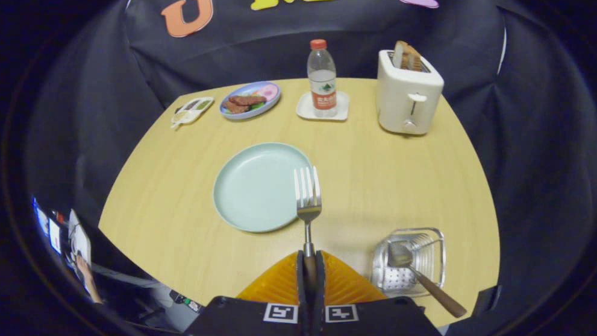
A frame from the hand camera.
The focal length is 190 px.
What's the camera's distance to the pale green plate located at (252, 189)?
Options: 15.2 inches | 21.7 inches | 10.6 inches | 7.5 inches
15.2 inches
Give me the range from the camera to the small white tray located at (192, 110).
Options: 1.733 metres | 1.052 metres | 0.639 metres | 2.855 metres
0.639 metres
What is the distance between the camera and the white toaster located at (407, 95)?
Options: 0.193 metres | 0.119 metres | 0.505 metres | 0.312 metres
0.312 metres
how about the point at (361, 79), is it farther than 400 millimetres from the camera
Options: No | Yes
Yes
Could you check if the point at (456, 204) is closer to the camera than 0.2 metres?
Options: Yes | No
No
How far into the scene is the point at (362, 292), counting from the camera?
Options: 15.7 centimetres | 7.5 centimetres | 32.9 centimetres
7.5 centimetres
